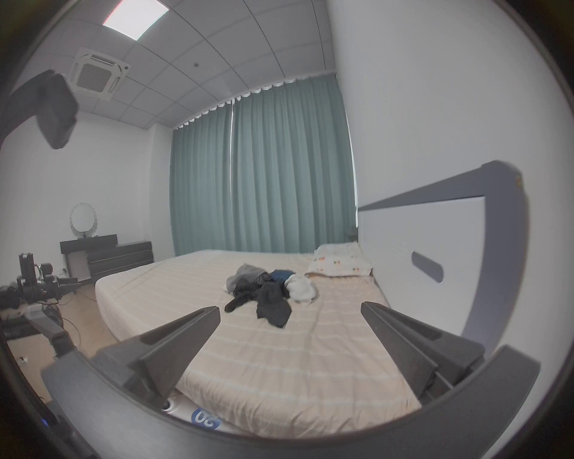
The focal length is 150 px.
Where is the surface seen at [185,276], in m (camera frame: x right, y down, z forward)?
(-0.760, 0.353, 1.017)

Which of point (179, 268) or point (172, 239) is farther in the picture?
point (172, 239)

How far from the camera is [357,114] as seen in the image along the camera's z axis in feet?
3.331

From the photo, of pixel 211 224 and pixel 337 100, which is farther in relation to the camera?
pixel 211 224

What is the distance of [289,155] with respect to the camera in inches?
74.52

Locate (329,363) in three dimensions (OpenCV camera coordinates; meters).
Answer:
(0.115, 0.358, 0.327)

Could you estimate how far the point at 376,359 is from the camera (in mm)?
305

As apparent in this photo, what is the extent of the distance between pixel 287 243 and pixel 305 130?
149.7 cm

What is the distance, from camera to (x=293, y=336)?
17.78 inches

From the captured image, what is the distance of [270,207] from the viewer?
2042 millimetres

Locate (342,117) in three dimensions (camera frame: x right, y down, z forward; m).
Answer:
(0.716, -1.420, 1.639)

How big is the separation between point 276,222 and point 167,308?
5.208ft

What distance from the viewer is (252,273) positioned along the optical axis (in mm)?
815

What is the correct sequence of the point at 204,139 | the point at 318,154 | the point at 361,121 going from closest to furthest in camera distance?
1. the point at 361,121
2. the point at 318,154
3. the point at 204,139

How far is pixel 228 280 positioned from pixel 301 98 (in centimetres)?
237.8

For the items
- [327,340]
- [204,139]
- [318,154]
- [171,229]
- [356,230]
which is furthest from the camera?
[171,229]

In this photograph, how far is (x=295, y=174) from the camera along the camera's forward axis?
190.0cm

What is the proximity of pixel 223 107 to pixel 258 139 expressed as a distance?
1.079 meters

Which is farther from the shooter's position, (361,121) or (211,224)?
(211,224)

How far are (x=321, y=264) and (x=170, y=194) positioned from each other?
125.93 inches

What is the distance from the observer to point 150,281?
2.827 feet

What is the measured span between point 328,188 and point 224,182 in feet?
5.014

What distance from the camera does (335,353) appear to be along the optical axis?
35.9 cm
